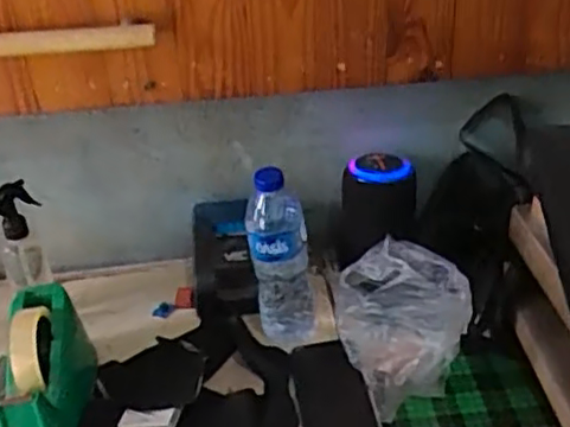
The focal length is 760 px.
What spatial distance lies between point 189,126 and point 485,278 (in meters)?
0.444

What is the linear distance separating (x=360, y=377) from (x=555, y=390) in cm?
22.0

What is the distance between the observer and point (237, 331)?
940mm

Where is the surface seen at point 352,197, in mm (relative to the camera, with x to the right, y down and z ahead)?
(97, -23, 1087)

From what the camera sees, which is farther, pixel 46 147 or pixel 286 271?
pixel 46 147

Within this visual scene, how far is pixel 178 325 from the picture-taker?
971 mm

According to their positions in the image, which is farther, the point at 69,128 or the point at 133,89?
the point at 69,128

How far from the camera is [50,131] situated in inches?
40.94

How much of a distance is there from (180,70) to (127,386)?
1.226 ft

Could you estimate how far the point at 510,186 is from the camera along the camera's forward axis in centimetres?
101.4

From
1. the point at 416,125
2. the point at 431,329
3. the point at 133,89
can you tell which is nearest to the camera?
the point at 431,329

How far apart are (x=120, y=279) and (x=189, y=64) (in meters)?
0.326

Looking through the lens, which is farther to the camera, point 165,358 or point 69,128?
point 69,128

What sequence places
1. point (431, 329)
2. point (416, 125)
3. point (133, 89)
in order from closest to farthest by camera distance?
1. point (431, 329)
2. point (133, 89)
3. point (416, 125)

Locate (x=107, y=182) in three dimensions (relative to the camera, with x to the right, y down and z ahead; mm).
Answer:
(-242, -43, 1064)

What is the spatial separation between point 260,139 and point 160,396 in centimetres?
37.1

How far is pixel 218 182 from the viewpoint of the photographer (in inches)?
41.70

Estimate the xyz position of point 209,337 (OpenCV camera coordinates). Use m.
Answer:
(-0.093, 0.152, 0.946)

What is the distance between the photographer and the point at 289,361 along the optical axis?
91.9 cm

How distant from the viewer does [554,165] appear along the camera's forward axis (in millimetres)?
995

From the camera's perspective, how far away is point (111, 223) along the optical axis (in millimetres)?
1079

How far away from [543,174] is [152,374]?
56.9cm

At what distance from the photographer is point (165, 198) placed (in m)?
1.065
